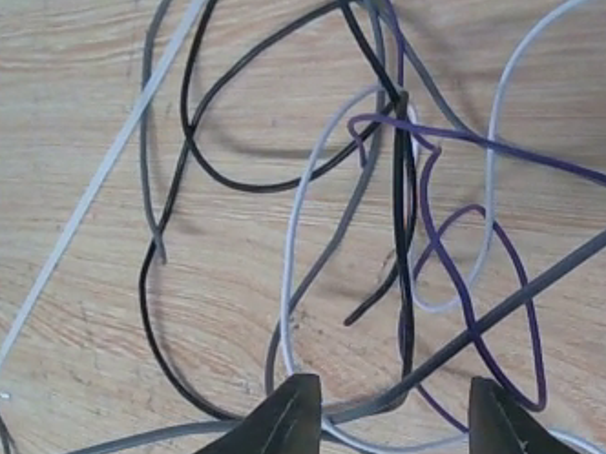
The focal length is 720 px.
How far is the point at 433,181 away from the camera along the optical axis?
0.740ft

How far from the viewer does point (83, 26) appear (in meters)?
0.330

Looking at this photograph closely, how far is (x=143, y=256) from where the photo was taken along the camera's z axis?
30.3cm

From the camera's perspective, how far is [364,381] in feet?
0.776

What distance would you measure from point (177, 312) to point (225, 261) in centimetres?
3.2

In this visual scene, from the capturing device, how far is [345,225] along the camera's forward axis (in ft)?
0.802

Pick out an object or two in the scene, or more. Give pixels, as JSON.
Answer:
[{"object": "wires", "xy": [406, 212]}]

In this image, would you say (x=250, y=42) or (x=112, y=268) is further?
(x=112, y=268)

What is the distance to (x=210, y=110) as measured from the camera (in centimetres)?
28.4

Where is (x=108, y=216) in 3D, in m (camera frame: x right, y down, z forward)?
(-0.082, -0.004, 0.316)

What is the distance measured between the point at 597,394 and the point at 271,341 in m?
0.119

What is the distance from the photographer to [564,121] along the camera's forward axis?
0.201 meters

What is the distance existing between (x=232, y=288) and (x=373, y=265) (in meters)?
0.062

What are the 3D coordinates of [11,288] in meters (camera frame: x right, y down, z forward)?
(-0.137, 0.030, 0.355)

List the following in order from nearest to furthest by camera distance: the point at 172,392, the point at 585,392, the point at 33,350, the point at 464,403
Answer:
the point at 585,392, the point at 464,403, the point at 172,392, the point at 33,350

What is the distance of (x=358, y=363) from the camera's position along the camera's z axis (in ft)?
0.782

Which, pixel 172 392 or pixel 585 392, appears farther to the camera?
pixel 172 392

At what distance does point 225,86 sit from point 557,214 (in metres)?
0.138
